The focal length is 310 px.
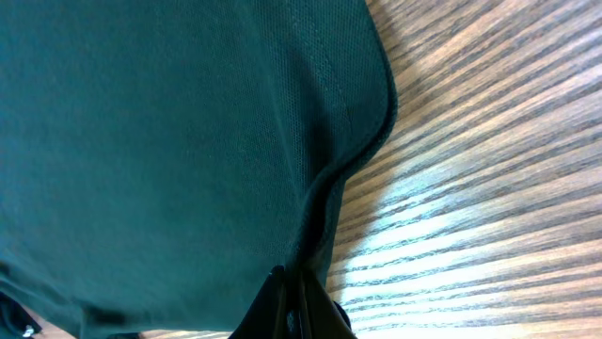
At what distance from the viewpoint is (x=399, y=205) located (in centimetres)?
11.4

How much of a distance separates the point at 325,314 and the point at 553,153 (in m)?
0.08

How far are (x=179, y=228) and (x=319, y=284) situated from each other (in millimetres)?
123

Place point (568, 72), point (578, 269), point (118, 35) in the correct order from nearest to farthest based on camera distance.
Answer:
1. point (568, 72)
2. point (578, 269)
3. point (118, 35)

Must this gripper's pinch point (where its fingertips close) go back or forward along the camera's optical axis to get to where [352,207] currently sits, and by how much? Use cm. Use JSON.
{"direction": "forward", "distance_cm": 2.8}

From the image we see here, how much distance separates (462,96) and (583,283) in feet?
0.25

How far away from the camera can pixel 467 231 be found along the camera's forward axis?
0.11 meters

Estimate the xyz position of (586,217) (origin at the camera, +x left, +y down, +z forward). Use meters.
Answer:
(-0.085, 0.014, 0.089)

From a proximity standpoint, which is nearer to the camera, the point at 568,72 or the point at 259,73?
the point at 568,72

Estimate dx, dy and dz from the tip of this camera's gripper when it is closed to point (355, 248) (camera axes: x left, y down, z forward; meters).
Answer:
(-0.025, 0.000, 0.038)

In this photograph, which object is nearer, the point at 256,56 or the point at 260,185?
the point at 256,56

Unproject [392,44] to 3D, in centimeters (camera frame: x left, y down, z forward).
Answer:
(-2.8, -3.6, 8.9)

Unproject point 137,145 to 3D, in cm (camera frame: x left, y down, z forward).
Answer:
(8.2, -1.2, 15.5)

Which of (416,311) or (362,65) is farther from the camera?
(416,311)

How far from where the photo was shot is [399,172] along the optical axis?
107mm

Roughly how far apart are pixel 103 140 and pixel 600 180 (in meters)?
0.21

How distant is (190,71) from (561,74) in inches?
4.63

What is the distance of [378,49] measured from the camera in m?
0.09

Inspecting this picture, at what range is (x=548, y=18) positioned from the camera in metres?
0.07

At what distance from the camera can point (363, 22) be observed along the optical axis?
0.09 m

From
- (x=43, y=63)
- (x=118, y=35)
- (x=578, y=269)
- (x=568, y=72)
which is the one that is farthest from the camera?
(x=43, y=63)

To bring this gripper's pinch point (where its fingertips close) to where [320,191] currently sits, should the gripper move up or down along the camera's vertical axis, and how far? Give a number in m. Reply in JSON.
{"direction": "up", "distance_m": 0.026}

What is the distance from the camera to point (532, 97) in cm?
8.1

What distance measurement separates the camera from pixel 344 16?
89mm

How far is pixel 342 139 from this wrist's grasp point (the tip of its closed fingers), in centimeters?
5.0

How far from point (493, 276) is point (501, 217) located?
27 millimetres

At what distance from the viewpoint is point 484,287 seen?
11.5 cm
